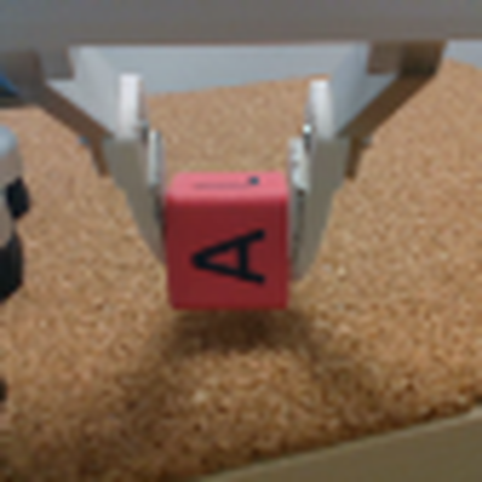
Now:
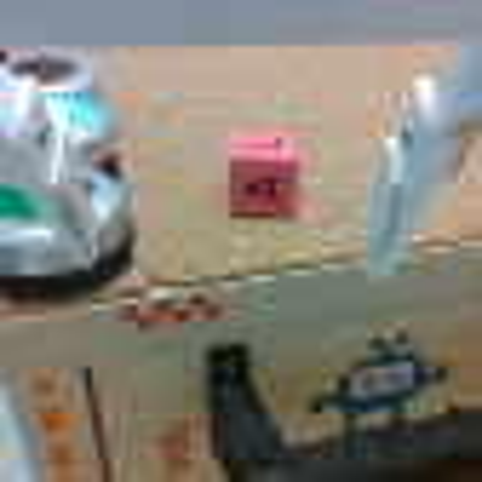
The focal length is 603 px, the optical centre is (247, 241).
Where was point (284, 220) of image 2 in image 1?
[278, 349]
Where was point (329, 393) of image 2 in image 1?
out of view
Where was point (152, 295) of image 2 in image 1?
out of view
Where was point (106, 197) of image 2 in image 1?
out of view
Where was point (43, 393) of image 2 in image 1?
out of view
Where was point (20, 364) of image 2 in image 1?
out of view
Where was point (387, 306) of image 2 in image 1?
out of view
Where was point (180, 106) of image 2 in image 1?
hidden
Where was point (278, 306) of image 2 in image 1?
out of view
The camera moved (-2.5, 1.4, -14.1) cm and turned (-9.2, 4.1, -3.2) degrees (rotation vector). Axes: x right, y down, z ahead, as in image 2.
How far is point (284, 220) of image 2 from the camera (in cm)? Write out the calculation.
In image 1: (278, 349)
Lens distortion: small
With the camera's turn undone = (278, 349) rotated by (9.2, -4.1, 3.2) degrees = (231, 251)
Parallax in x = 231 - 284 = -53 px
Pixels from centre = 231 - 247 = -16 px
Depth = (focal length · move right - pixels from centre · move ahead) / parallax = (603 · (-2.5) - (-16) · (-14.1)) / (-53) = (-1507.5 - 225.6) / (-53) = -1733.1 / (-53) = 32.7 cm
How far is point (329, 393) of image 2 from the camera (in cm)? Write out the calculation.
In image 1: out of view, so can't triangulate
Depth ≈ 36.5 cm
